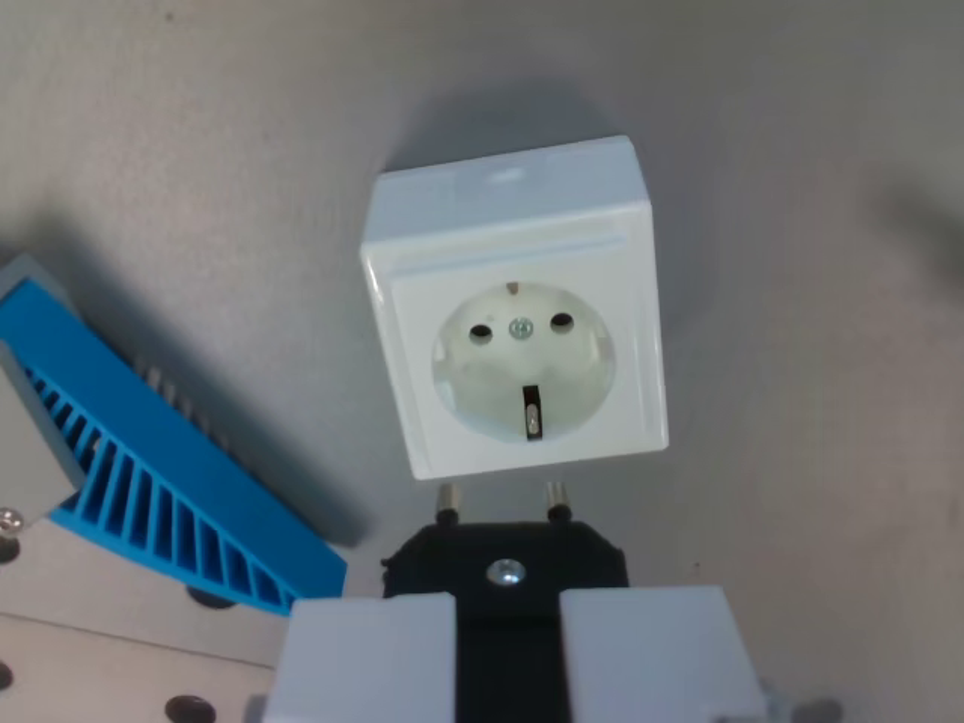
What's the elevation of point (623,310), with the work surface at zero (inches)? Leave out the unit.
2.0

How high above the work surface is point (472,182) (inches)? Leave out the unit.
0.7

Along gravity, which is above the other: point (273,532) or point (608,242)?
point (608,242)

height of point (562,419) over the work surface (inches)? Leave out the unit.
1.8

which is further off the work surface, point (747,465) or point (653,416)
point (653,416)

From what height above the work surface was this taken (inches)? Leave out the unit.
8.9

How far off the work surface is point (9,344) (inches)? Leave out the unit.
1.3

